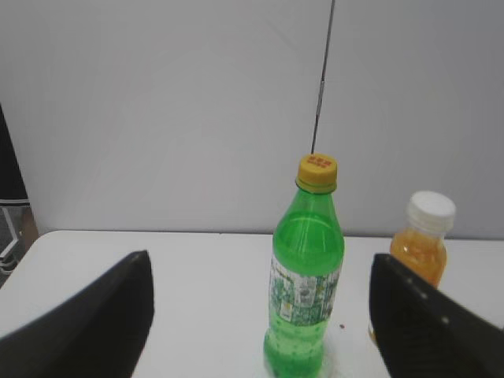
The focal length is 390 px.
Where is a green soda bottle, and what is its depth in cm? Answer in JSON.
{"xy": [307, 268], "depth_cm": 29.2}
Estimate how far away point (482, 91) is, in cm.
51.2
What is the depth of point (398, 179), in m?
0.576
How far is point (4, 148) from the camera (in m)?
0.568
